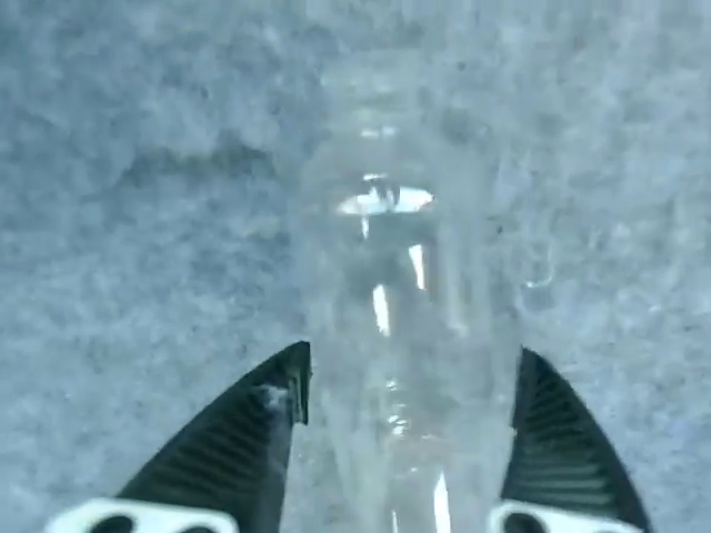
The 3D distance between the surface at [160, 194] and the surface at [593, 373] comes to 13 centimeters.
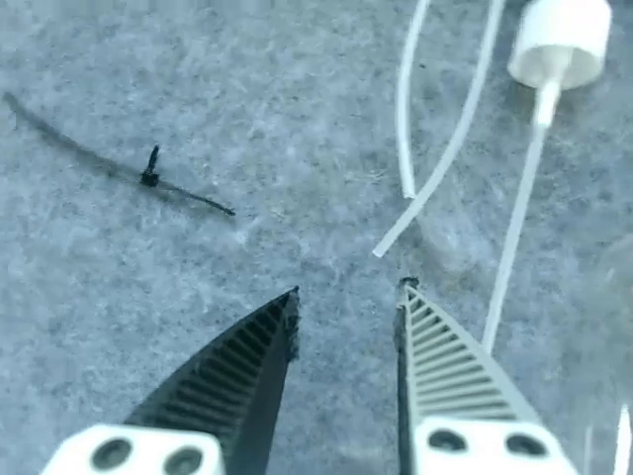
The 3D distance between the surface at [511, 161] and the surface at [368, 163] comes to 4 centimeters.
